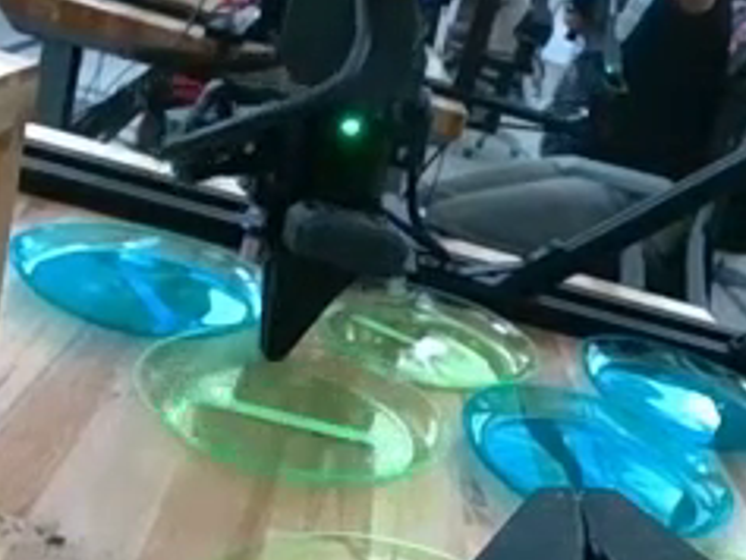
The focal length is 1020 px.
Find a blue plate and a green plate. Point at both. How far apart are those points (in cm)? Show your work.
Blue plate: at (546, 432), depth ≈ 59.5 cm
Green plate: at (310, 423), depth ≈ 52.8 cm
Gap across the image ≈ 12.6 cm
Depth gap = 59.5 - 52.8 = 6.7 cm
Distance = √(gap across the image² + depth gap²) = √(12.6² + 6.7²) = 14.3 cm
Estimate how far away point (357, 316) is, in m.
0.688
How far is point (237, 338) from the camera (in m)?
0.596
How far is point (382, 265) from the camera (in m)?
0.499
